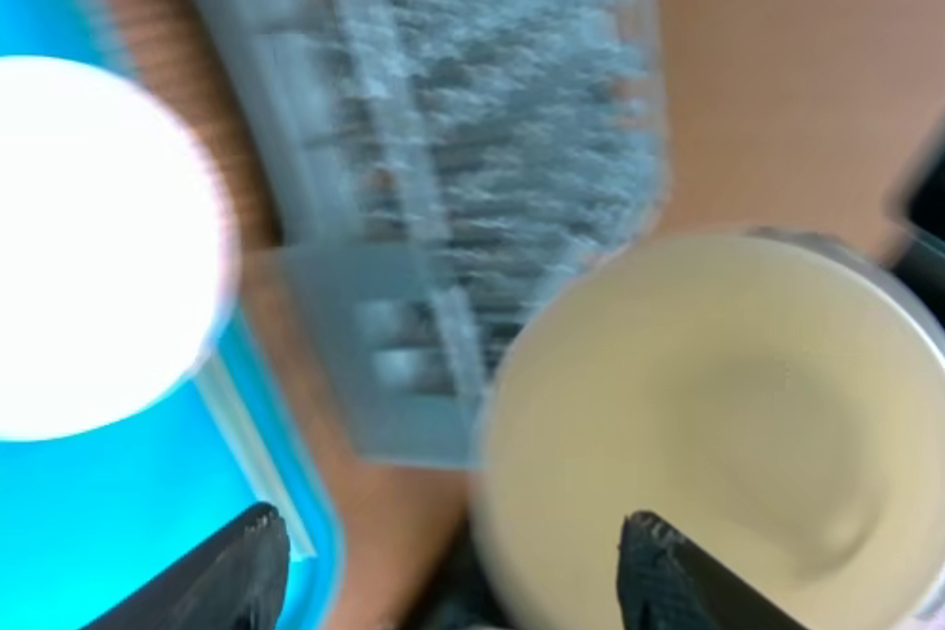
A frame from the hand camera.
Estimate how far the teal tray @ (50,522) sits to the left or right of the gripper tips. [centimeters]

left by 15.9 cm

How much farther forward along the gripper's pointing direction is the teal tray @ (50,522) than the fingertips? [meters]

roughly 0.109 m

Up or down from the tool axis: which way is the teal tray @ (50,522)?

down

